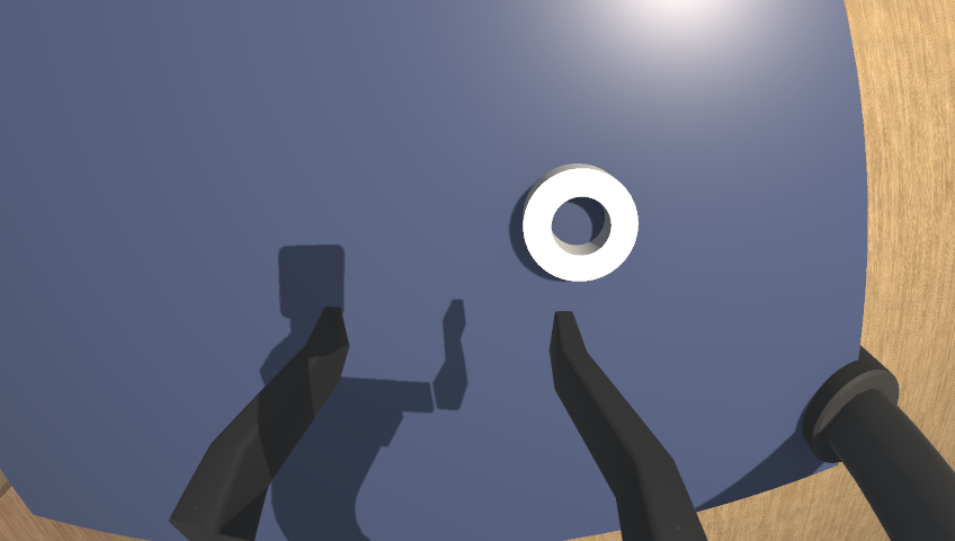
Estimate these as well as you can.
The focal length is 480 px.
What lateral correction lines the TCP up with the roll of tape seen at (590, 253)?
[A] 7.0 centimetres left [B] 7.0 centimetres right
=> [B] 7.0 centimetres right
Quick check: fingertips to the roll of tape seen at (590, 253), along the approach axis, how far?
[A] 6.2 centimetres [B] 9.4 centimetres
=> [B] 9.4 centimetres
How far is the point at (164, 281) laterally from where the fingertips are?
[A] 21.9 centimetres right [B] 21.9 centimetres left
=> [B] 21.9 centimetres left
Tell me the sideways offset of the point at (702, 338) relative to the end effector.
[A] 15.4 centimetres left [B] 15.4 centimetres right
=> [B] 15.4 centimetres right
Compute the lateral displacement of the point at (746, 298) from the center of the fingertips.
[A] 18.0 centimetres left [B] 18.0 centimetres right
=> [B] 18.0 centimetres right
